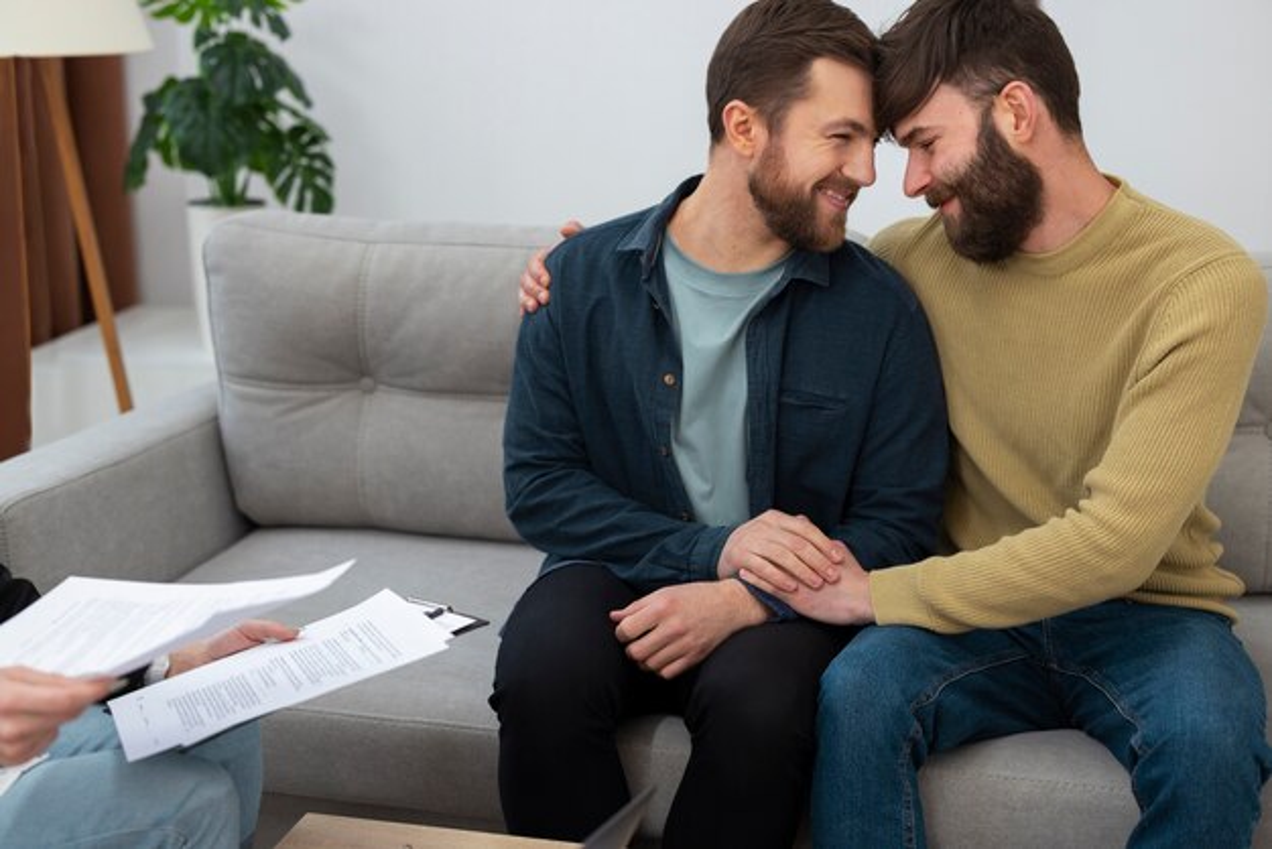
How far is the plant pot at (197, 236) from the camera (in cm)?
348.2
